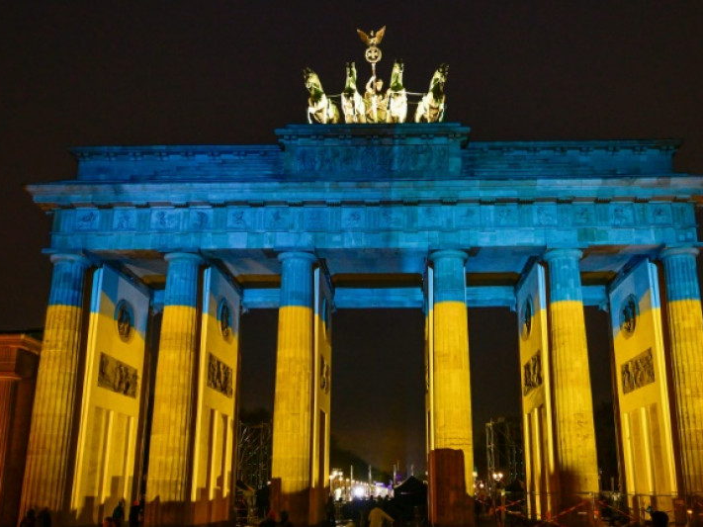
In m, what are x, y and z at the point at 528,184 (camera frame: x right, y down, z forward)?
(7.30, -3.26, 30.01)

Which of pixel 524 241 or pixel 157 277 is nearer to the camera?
pixel 524 241

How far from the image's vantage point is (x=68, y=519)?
94.1 ft

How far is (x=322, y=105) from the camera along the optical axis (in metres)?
32.8

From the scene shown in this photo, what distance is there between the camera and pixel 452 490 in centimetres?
1487

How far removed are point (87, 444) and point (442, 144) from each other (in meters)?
19.2

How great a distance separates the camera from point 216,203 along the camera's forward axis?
102 feet

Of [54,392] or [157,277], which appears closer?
[54,392]

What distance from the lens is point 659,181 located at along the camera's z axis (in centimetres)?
2952

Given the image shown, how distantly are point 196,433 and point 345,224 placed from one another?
34.6ft

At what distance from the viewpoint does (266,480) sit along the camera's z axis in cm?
6257

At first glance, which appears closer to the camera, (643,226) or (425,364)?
(643,226)

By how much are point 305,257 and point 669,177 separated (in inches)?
602

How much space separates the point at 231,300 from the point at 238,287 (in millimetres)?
1418

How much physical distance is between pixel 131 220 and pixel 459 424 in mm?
16020

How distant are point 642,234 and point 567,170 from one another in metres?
4.10

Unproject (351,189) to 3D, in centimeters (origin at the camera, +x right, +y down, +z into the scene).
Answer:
(1, -308, 3046)

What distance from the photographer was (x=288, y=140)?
103 ft

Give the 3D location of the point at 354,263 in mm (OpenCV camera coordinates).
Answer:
(142, -3, 33616)

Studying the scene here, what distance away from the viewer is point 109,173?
32.1 m

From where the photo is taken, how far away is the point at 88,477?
30.5 meters
